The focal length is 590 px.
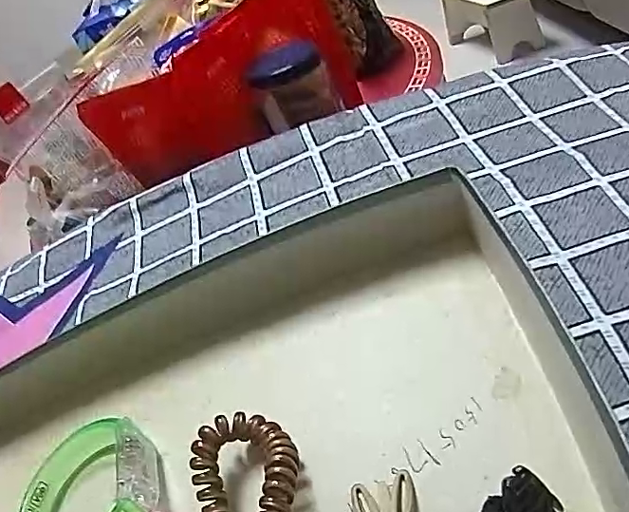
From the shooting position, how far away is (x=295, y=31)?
0.73 meters

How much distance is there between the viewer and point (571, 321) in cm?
21.0

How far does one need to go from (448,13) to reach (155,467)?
1.71 m

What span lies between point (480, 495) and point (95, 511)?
0.16 meters

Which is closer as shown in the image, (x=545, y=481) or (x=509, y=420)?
(x=545, y=481)

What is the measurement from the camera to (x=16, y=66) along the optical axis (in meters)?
4.14

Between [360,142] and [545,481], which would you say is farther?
[360,142]

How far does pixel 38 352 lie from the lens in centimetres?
27.1

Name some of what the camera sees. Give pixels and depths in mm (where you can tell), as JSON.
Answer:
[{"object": "cream tray", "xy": [377, 340], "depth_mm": 234}, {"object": "brown coil tie", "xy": [246, 487]}, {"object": "green bangle", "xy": [89, 503]}]

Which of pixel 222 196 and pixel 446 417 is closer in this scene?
pixel 446 417

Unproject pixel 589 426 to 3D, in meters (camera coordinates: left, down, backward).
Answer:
(-0.085, 0.047, -0.159)

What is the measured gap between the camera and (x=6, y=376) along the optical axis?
0.901ft

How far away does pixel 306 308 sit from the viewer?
0.26 metres

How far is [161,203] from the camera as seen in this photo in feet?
1.30

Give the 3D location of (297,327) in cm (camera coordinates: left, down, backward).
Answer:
(0.8, 3.1, -25.5)

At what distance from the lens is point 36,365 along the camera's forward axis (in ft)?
0.89

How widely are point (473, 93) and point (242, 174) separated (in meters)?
0.16

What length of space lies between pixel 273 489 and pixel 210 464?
30 mm
